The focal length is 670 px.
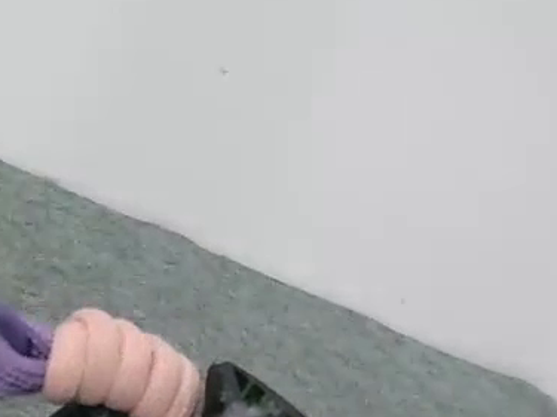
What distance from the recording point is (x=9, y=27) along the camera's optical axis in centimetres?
42.3

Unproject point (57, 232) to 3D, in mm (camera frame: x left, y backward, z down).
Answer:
(143, -425, 15)

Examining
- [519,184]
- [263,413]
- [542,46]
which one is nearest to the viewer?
[263,413]

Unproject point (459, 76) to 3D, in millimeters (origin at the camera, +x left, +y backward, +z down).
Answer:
(-126, -488, -91)

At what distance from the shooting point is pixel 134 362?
0.109 meters

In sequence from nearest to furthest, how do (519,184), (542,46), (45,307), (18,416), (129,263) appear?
(18,416) < (45,307) < (129,263) < (542,46) < (519,184)

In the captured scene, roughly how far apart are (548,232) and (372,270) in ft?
0.486

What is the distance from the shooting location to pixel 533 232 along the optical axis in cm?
57.2

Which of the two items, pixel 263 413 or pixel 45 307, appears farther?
pixel 45 307

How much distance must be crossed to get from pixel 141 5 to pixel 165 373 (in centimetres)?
36.1

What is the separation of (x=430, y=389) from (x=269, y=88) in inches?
10.12

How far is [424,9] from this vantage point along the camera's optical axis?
1.509 feet

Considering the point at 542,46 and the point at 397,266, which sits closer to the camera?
the point at 542,46

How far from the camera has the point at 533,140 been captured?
524 mm

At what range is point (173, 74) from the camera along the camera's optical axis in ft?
1.498

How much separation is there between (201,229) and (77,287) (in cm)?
14.6

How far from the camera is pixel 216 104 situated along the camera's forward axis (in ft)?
1.550

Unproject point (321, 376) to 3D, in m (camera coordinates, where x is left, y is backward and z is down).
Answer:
(-0.030, -0.452, 0.114)

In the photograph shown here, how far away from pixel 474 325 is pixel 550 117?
0.207 meters

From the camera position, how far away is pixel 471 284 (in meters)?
0.596

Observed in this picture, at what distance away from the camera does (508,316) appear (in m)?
0.627

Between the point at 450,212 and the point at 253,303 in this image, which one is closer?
the point at 253,303

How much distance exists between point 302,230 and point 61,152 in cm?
19.4
